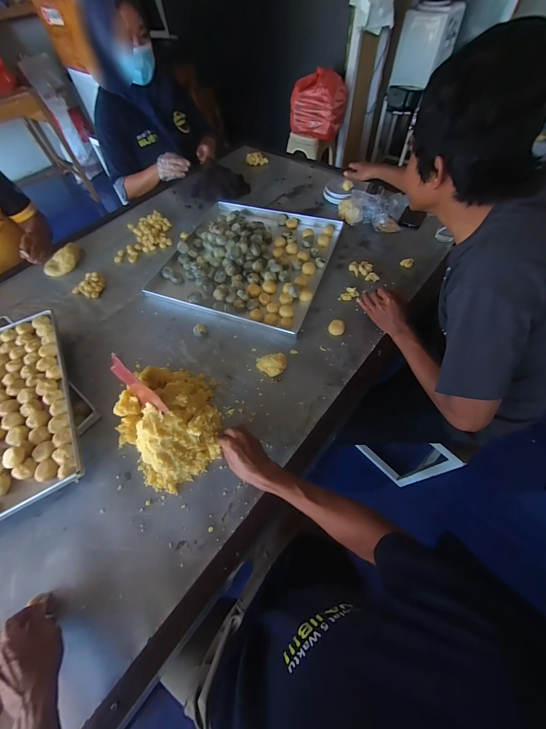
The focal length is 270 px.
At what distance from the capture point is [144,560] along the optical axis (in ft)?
1.596

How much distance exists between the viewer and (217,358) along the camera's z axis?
701mm

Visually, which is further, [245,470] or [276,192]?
[276,192]

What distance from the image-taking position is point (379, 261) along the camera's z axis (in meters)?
0.849

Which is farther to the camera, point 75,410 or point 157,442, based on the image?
point 75,410

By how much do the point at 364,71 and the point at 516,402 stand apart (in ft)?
8.010

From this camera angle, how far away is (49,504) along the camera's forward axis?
0.545m

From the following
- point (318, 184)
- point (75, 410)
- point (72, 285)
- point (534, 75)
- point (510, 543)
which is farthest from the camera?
point (510, 543)

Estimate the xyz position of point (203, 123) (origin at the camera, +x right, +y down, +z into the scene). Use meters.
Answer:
(-0.358, -1.247, 1.386)

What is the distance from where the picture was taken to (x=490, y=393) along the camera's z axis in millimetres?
452

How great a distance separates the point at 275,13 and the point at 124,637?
2968 millimetres

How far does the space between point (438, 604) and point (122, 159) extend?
232.3 cm

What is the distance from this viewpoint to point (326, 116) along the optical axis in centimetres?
175.0

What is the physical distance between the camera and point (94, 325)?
0.787 meters

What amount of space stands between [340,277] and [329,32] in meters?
2.007

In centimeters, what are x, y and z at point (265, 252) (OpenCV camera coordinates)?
(-2.4, -36.4, 87.1)

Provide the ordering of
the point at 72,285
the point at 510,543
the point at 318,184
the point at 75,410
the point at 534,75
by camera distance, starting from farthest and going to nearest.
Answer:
1. the point at 510,543
2. the point at 318,184
3. the point at 72,285
4. the point at 75,410
5. the point at 534,75

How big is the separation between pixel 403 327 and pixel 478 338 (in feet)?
0.748

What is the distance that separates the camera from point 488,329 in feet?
1.367

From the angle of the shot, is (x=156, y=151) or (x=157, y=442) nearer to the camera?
(x=157, y=442)

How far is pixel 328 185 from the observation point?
104.4 cm

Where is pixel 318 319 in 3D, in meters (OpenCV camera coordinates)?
(0.128, -0.126, 0.749)

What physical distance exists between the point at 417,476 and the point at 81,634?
100.6cm
